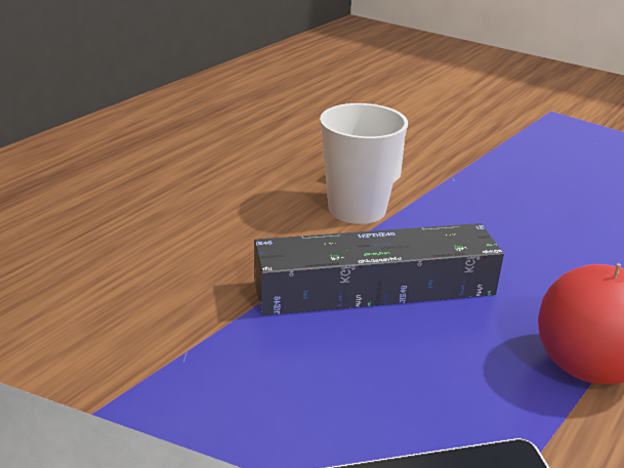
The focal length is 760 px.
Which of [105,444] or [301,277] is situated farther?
[301,277]

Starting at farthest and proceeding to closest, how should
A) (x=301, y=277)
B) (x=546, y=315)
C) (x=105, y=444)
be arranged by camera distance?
(x=301, y=277) > (x=546, y=315) > (x=105, y=444)

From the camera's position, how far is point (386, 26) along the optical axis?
4.042 feet

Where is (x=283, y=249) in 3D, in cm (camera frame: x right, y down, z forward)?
(-2.2, 1.2, 57.4)

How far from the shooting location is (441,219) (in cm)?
70.1

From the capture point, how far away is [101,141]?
0.82 m

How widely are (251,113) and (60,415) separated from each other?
519 mm

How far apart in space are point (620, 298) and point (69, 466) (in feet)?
1.15

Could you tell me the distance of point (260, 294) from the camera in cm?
56.6

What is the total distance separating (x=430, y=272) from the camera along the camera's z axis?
577mm

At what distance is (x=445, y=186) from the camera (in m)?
0.76

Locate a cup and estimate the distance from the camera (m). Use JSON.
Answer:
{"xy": [361, 159], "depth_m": 0.647}

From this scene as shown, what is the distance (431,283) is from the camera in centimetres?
58.2

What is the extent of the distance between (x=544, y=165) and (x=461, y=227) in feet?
0.80

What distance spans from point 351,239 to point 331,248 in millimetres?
22

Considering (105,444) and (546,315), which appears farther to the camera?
(546,315)

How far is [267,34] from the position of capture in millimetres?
1114

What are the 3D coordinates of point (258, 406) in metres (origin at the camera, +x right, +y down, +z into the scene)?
(-0.034, 0.111, 0.488)

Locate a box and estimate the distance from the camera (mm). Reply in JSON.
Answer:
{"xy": [375, 267], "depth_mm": 564}
